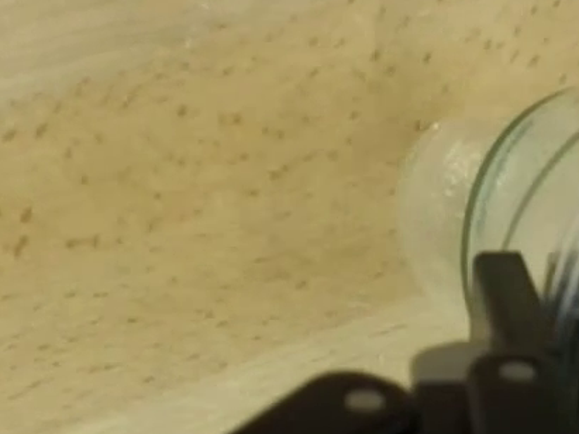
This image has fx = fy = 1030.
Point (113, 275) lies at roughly 27.5 cm from the camera.
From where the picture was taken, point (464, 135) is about 27.6 cm away.
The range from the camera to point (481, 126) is 27.6 cm.
